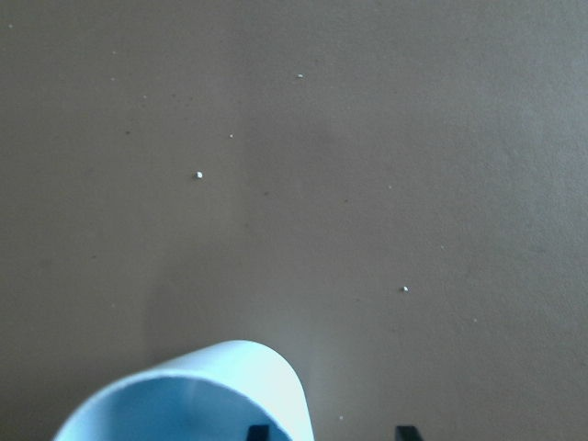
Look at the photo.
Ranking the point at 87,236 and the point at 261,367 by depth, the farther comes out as the point at 87,236.
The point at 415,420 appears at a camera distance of 0.183 m.
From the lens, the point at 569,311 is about 0.180 m away.
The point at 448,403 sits 0.182 m from the camera.
